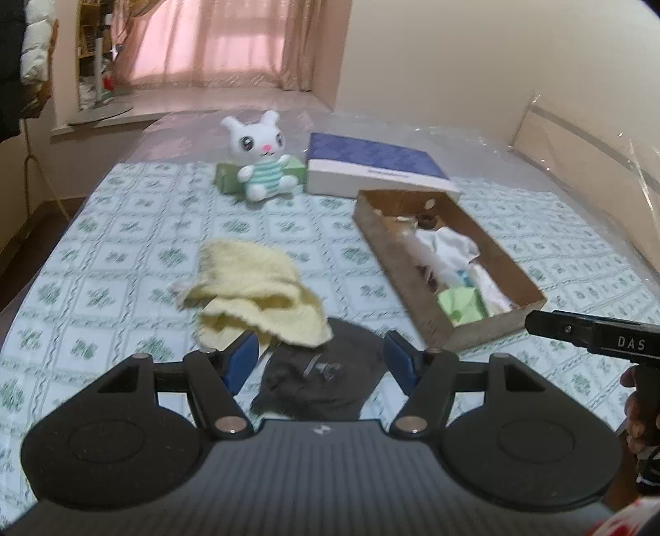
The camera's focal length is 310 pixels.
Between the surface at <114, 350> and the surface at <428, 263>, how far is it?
My estimate is 45cm.

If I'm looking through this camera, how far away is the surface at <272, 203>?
61cm or so.

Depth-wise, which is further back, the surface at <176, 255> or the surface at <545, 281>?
That would be the surface at <545, 281>.

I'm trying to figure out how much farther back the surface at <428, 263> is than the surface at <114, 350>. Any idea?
It's 16cm deeper.

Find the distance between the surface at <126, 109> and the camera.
120cm or so.

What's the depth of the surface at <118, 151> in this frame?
Close to 119cm.

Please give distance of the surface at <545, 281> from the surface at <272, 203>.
Best guess: 61cm.

